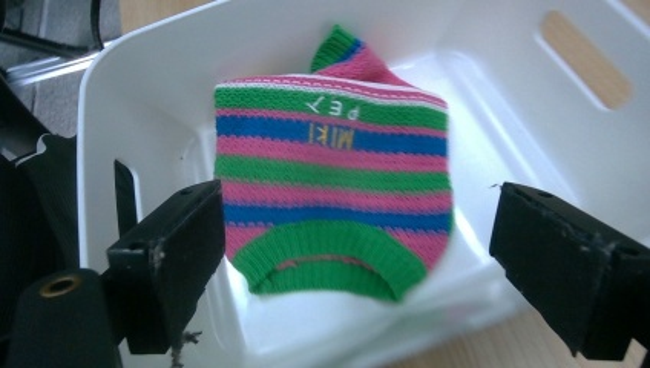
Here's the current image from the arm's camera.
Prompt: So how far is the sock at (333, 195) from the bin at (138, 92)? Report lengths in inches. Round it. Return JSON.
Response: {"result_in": 6}

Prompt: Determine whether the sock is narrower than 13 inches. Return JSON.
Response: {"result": true}

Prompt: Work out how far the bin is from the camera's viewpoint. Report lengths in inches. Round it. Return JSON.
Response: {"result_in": 8}

